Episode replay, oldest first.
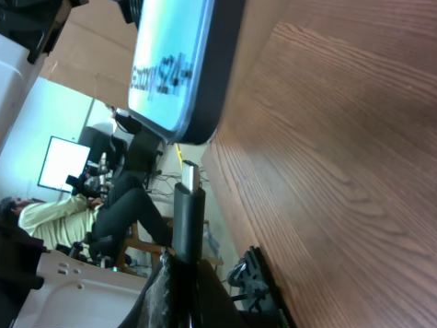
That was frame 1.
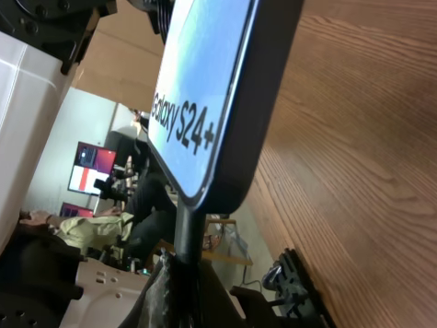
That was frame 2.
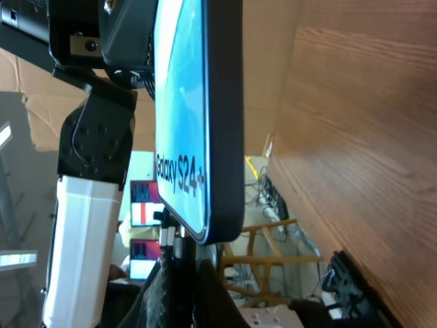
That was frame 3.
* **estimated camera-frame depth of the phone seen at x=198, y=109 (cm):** 6.0
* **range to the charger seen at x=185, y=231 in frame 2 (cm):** 8.2
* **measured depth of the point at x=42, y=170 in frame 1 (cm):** 264.3
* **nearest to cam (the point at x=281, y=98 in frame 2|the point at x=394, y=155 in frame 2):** point at x=394, y=155 in frame 2
